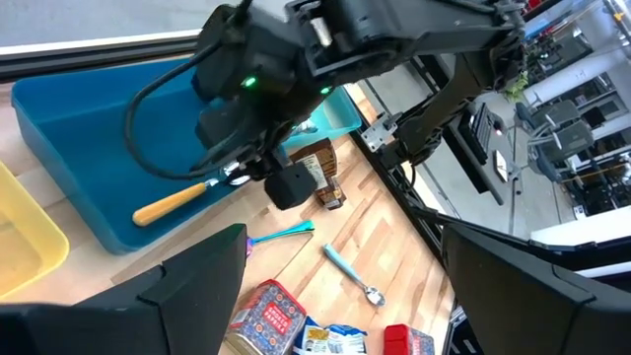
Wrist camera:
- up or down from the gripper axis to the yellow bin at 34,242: down
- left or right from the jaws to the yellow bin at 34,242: left
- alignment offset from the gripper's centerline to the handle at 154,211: 19.9 cm to the left, then 10.3 cm down
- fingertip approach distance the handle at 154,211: 23.4 cm
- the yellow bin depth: 28.7 cm
